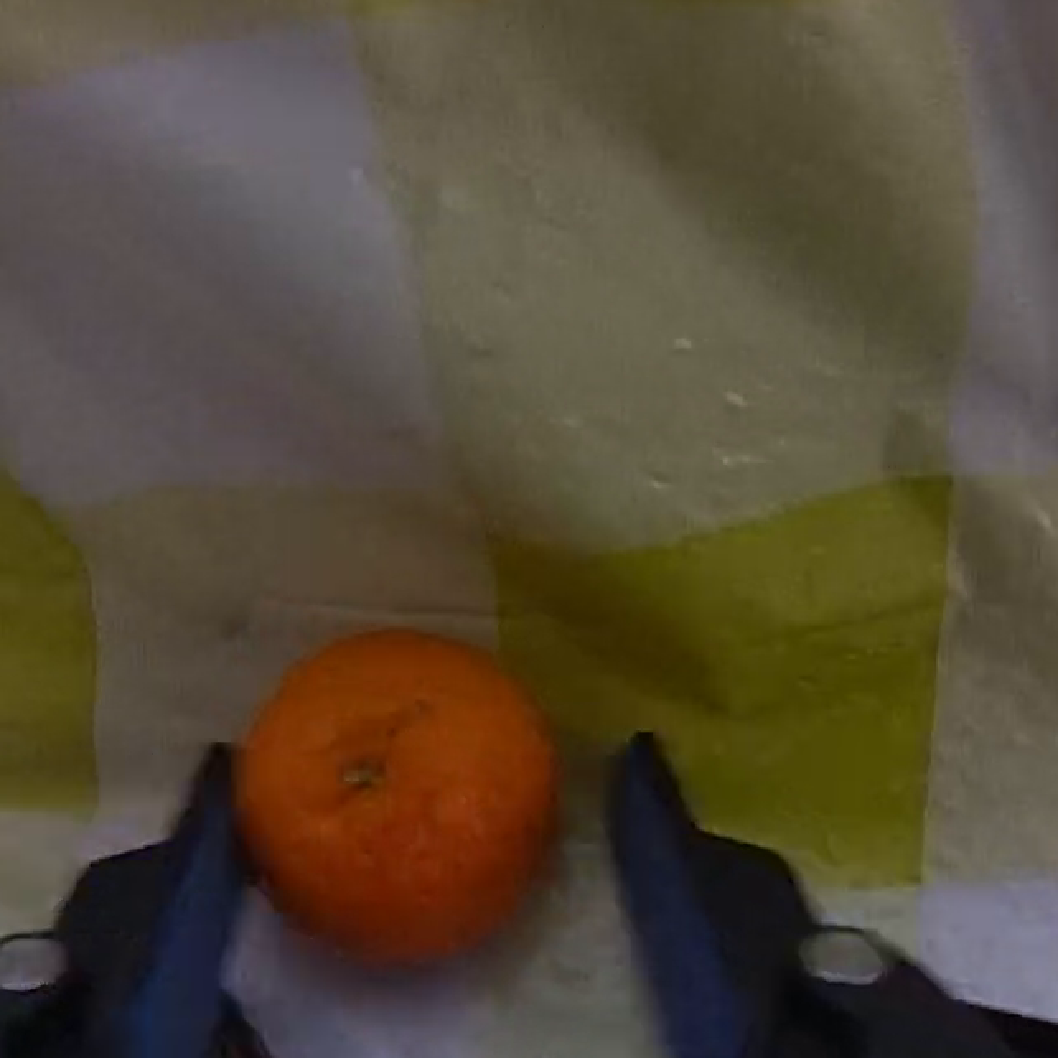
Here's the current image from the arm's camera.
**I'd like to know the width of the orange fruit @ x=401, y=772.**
3.4 cm

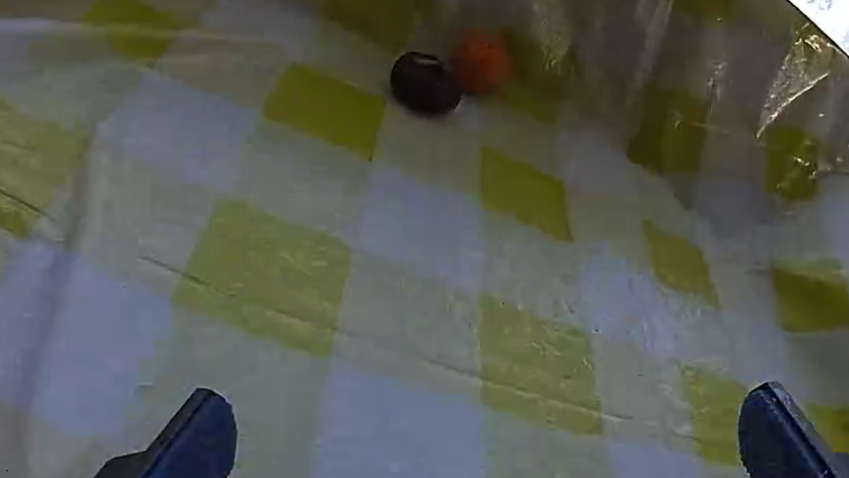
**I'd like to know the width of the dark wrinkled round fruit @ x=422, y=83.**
3.7 cm

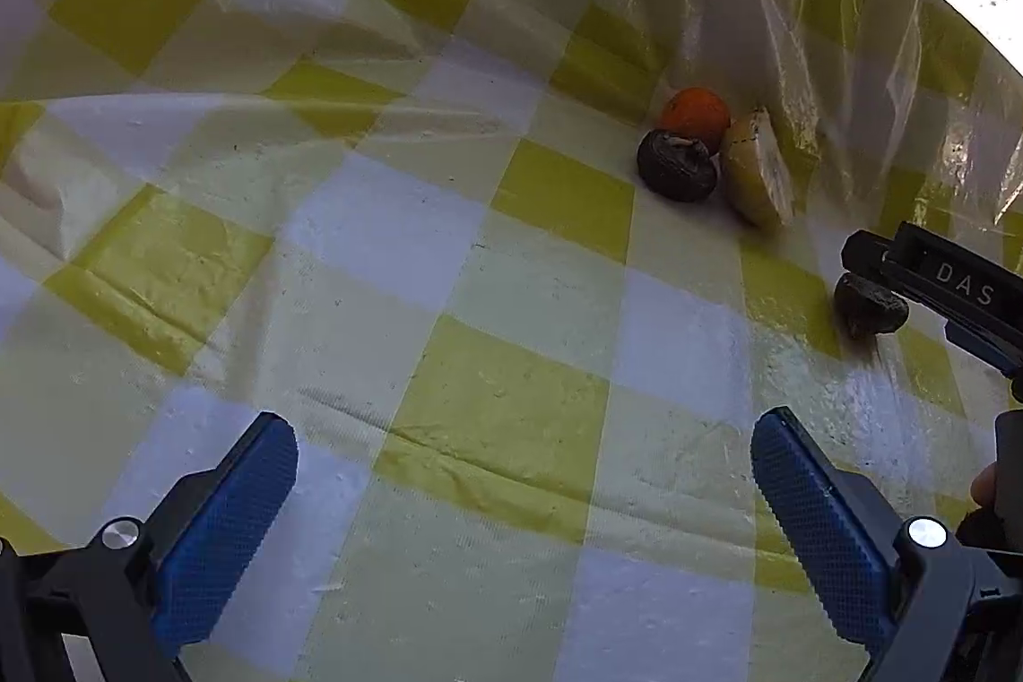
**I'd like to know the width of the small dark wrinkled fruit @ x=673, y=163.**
4.1 cm

